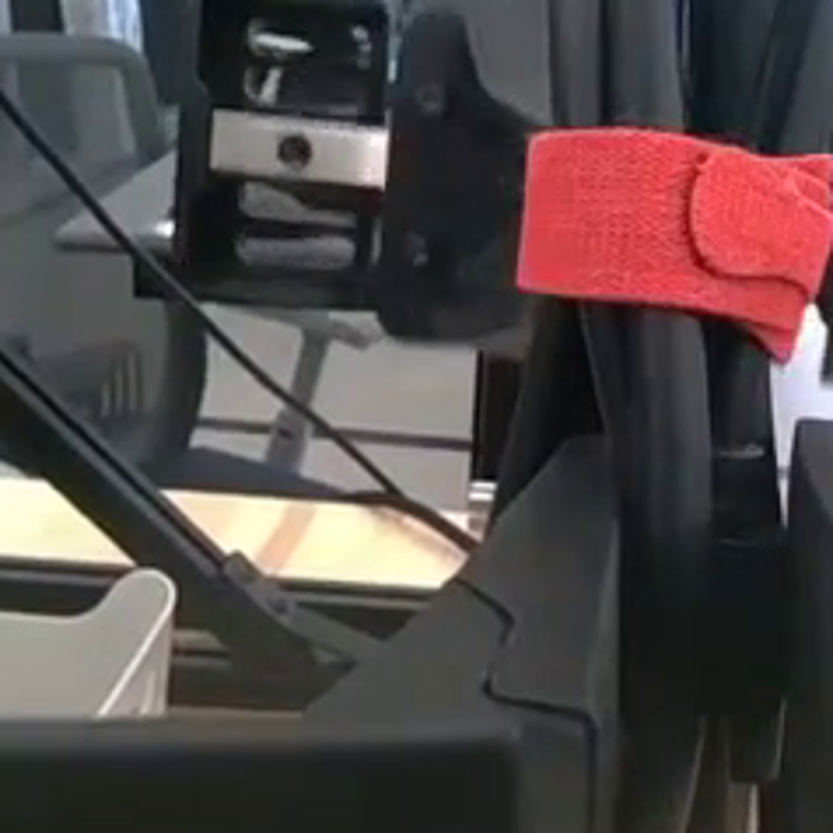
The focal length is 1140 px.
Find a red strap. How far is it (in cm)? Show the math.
Position in the image: (666, 225)
Endpoints: (523, 215), (827, 260)
Size in pixels = sqrt((827 - 523)^2 + (260 - 215)^2) = 307 px
Real size ≈ 2.5 cm
Distance = focal length * real size / size in pixels = 1140 * 2.5 / 307 = 9.3 cm
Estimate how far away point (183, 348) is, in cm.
152.0
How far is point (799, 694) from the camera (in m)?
0.082
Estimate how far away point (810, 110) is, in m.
0.097
